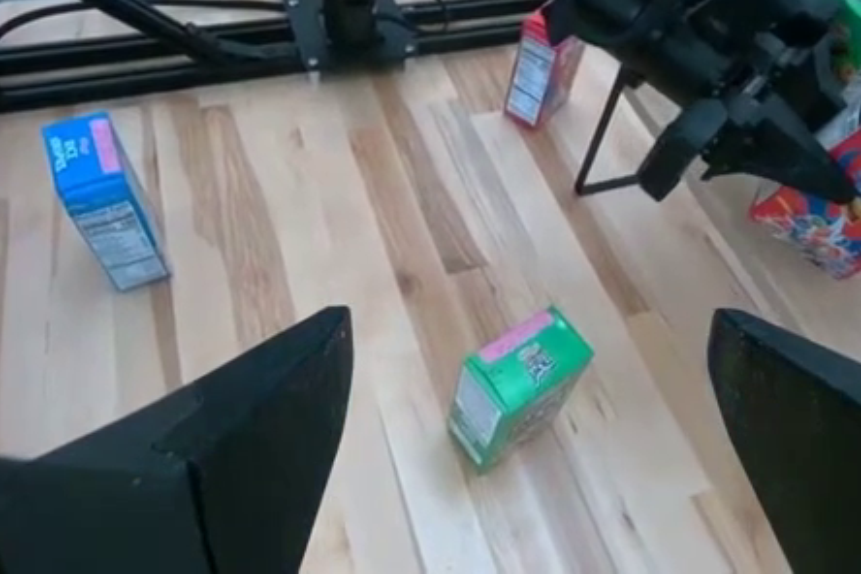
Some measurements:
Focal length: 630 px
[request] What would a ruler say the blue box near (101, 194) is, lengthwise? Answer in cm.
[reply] Probably 13.7 cm.
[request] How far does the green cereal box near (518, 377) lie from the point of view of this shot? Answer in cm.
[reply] I'd say 37.2 cm.
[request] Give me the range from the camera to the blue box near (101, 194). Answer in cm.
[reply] Around 42.1 cm.
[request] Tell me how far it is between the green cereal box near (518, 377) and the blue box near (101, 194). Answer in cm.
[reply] It's about 30.5 cm.
